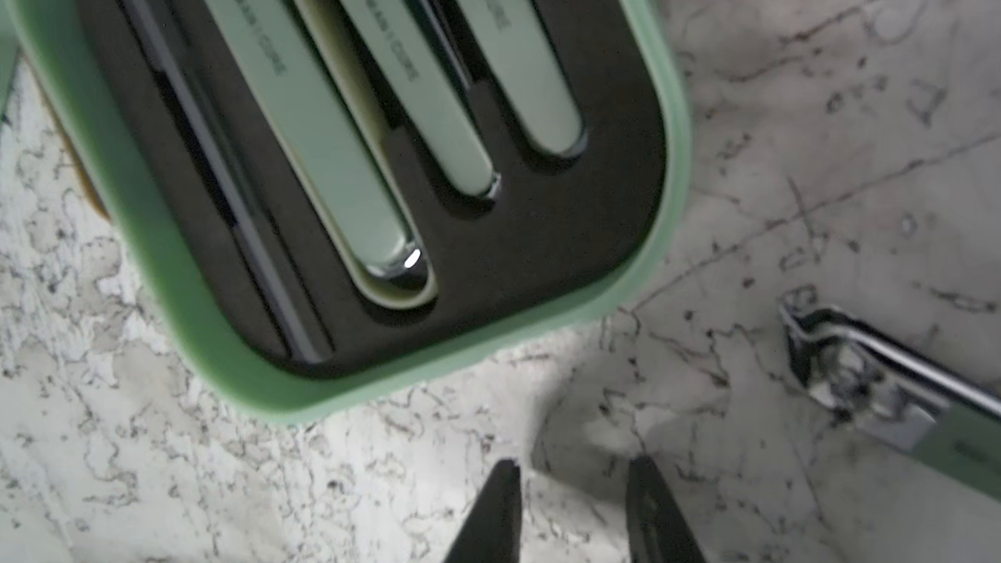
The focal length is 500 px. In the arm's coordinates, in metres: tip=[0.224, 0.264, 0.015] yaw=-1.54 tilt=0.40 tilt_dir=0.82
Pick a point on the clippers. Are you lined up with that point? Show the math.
Clippers: pixel (413, 88)
Going straight down, the gripper lands at: (587, 476)
Offset right in the picture ≈ -0.026 m
Offset up in the picture ≈ 0.071 m
Picture right, in the arm's axes = (cos(yaw), sin(yaw)) = (cos(-1.54), sin(-1.54)) = (0.031, -1.000)
Picture up, in the arm's axes = (-sin(yaw), cos(yaw)) = (1.000, 0.031)
Move = offset right × picture right + offset up × picture up = -0.026 × (0.031, -1.000) + 0.071 × (1.000, 0.031) = (0.070, 0.028) m
New position = tip + move = (0.224, 0.264) + (0.070, 0.028) = (0.294, 0.292) m
Distance to move = √(0.070² + 0.028²) = 0.075 m
Lined up (within 0.02 m)? 0.075 ≥ 0.02, so no
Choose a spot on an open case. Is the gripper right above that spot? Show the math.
Open case: pixel (421, 364)
Going straight down, the gripper lands at: (587, 476)
Offset right in the picture ≈ -0.028 m
Offset up in the picture ≈ 0.026 m
Picture right, in the arm's axes = (cos(yaw), sin(yaw)) = (cos(-1.54), sin(-1.54)) = (0.031, -1.000)
Picture up, in the arm's axes = (-sin(yaw), cos(yaw)) = (1.000, 0.031)
Move = offset right × picture right + offset up × picture up = -0.028 × (0.031, -1.000) + 0.026 × (1.000, 0.031) = (0.025, 0.029) m
New position = tip + move = (0.224, 0.264) + (0.025, 0.029) = (0.249, 0.293) m
Distance to move = √(0.025² + 0.029²) = 0.038 m
Lined up (within 0.02 m)? 0.038 ≥ 0.02, so no
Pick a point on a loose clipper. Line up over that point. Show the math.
Loose clipper: pixel (999, 458)
Going straight down, the gripper lands at: (587, 476)
Offset right in the picture ≈ 0.063 m
Offset up in the picture ≈ 0.023 m
Picture right, in the arm's axes = (cos(yaw), sin(yaw)) = (cos(-1.54), sin(-1.54)) = (0.031, -1.000)
Picture up, in the arm's axes = (-sin(yaw), cos(yaw)) = (1.000, 0.031)
Move = offset right × picture right + offset up × picture up = 0.063 × (0.031, -1.000) + 0.023 × (1.000, 0.031) = (0.025, -0.062) m
New position = tip + move = (0.224, 0.264) + (0.025, -0.062) = (0.249, 0.202) m
Distance to move = √(0.025² + (-0.062)²) = 0.067 m
Lined up before moving (within 0.02 m)? 0.067 ≥ 0.02, so no
